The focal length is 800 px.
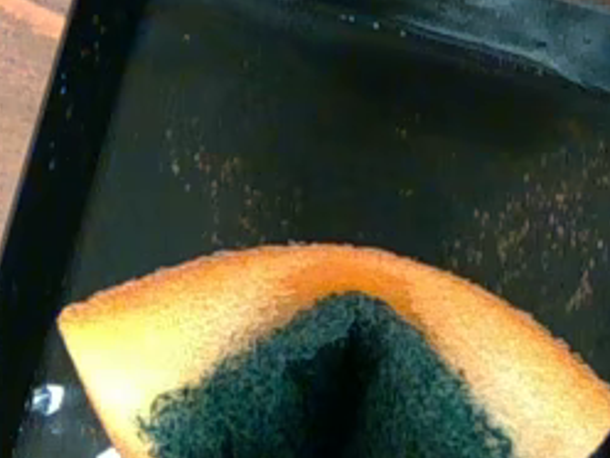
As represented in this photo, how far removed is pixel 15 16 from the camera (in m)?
0.251

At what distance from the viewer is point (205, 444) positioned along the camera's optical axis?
0.070m

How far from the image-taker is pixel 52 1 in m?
0.252

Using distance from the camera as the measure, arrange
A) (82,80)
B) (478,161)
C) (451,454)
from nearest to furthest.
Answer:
(451,454) → (82,80) → (478,161)

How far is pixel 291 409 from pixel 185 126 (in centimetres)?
18.4

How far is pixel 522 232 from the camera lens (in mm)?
245

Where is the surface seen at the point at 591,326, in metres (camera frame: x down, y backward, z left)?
(0.030, -0.243, -0.088)

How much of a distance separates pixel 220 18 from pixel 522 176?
105 millimetres

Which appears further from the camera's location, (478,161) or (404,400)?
(478,161)

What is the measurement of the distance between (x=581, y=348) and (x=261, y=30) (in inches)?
5.45

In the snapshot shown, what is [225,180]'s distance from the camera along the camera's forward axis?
0.802 ft

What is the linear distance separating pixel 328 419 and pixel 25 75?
8.16 inches

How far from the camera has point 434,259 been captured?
24.3cm

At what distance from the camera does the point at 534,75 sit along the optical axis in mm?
251

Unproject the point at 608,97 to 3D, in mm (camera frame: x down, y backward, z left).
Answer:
(-41, -250, -95)

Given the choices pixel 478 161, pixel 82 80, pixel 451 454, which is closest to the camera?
pixel 451 454

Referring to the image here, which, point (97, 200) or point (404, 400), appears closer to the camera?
point (404, 400)

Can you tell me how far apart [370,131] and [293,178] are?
28 millimetres

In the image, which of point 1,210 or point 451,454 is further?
point 1,210

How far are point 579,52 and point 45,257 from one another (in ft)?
0.538

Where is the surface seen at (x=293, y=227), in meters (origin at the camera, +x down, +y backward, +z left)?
(0.000, -0.243, 0.003)

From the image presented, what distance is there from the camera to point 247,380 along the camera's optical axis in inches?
2.83

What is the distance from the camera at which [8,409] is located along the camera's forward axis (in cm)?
22.3
